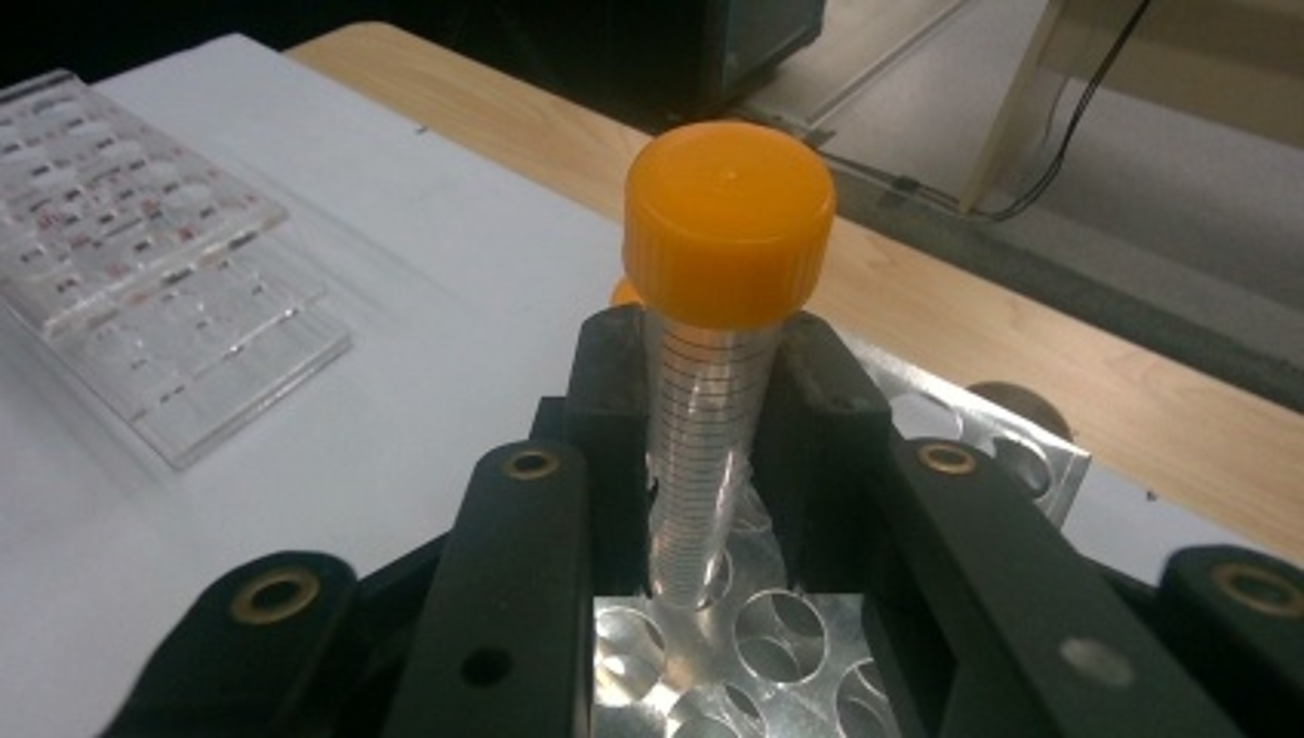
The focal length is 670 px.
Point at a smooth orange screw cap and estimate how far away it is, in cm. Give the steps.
Location: (727, 182)
Edges: (625, 226), (828, 226)
Apparent size = 828 - 625 = 203 px
Real size ≈ 2.0 cm
Depth = focal length * real size / apparent size = 670 * 2.0 / 203 = 6.6 cm
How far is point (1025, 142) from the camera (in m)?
1.49
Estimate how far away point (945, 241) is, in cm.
140.7
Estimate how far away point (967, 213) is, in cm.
146.9
